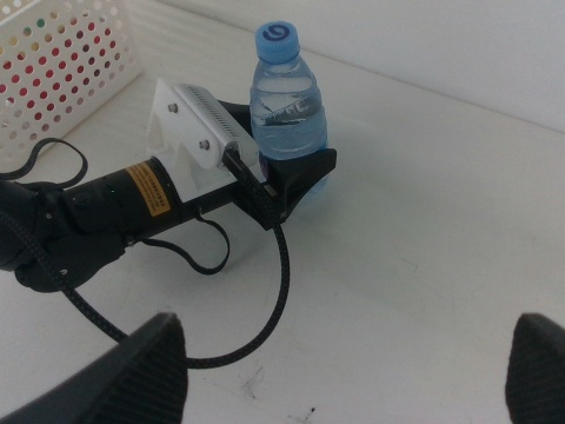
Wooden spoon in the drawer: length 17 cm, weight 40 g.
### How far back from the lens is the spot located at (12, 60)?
roughly 48.7 cm

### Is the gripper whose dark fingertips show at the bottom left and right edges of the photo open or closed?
It is open.

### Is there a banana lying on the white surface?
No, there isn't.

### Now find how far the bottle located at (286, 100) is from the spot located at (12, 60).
roughly 25.9 cm

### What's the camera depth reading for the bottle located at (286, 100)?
roughly 40.8 cm

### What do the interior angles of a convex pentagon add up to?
The interior angles of a convex pentagon add up to 540 degrees.

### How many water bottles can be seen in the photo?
There is one water bottle.

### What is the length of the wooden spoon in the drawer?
17 cm

